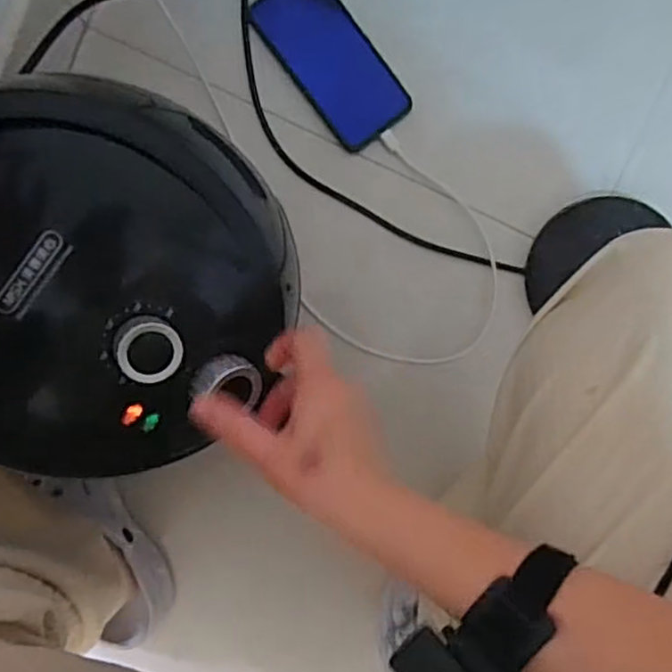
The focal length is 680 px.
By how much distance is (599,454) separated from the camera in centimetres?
38.9

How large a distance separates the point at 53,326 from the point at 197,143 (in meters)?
0.145

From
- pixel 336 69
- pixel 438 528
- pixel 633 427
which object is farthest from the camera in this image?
pixel 336 69

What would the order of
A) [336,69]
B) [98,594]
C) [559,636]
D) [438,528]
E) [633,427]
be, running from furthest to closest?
[336,69], [98,594], [633,427], [438,528], [559,636]

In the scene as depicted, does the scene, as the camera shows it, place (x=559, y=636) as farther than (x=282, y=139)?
No

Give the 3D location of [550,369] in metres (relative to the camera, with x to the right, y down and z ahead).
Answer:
(0.133, 0.021, 0.421)

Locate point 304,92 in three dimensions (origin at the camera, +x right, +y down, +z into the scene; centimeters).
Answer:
(-3.0, -23.0, 66.2)

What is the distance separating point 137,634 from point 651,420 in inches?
20.19

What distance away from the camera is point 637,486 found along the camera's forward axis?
376 millimetres

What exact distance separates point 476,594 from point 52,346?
291 millimetres

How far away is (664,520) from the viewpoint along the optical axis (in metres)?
0.365

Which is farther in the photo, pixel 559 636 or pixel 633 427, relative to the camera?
pixel 633 427

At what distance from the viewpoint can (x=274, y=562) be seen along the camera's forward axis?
645 millimetres

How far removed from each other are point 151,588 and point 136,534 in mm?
54

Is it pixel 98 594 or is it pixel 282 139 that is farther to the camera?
pixel 282 139

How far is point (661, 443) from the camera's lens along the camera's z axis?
373 millimetres

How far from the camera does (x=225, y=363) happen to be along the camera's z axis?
0.409 metres

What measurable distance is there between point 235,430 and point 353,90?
40.7 cm

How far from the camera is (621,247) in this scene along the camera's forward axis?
0.441 meters

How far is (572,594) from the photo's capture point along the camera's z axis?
31.4cm

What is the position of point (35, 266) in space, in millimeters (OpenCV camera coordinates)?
(-156, -36, 359)

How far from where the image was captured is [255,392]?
43.1 cm

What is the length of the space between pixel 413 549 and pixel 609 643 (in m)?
0.098
